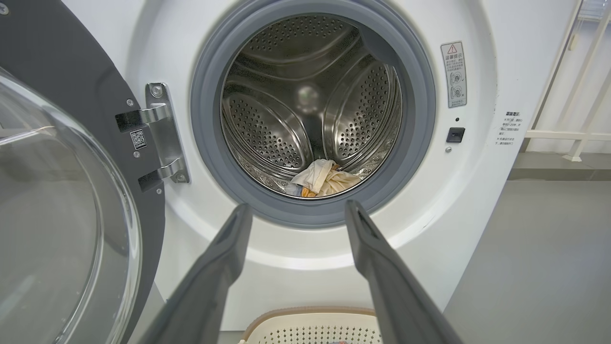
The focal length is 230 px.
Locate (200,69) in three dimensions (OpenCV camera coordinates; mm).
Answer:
(-125, -116, 278)

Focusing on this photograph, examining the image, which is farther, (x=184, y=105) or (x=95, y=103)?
(x=184, y=105)

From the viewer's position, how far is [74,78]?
0.189 m

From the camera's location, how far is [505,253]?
71.8cm

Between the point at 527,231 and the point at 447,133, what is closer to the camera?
the point at 447,133

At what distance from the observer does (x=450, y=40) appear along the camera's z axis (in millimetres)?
278

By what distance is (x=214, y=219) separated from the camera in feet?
1.253

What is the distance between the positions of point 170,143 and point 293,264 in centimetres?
27.8

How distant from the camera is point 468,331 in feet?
1.674

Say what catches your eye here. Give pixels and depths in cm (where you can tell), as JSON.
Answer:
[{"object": "washing machine door", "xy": [57, 200]}, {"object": "metal hinge", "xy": [162, 134], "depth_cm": 30.6}, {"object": "perforated steel drum", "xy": [296, 96]}]

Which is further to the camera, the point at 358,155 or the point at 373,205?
the point at 358,155

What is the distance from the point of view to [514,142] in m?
0.321

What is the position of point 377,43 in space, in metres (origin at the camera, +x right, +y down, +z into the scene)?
(0.090, -0.153, 0.289)

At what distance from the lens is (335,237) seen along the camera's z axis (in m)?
0.409

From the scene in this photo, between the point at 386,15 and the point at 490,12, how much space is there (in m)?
0.114

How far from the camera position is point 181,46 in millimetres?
269

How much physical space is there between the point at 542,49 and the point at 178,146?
18.74 inches

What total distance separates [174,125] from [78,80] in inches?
4.74
